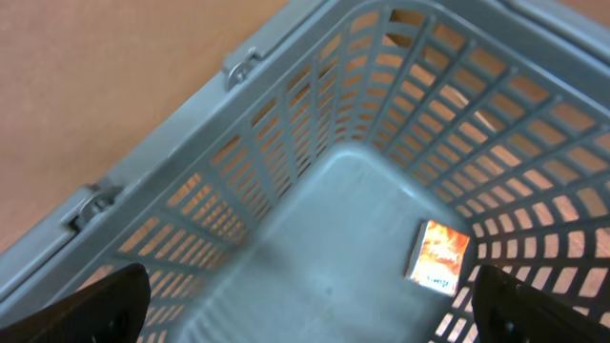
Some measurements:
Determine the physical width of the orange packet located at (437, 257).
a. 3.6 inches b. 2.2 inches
b.
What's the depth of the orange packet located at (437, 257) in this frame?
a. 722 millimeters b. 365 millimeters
b.
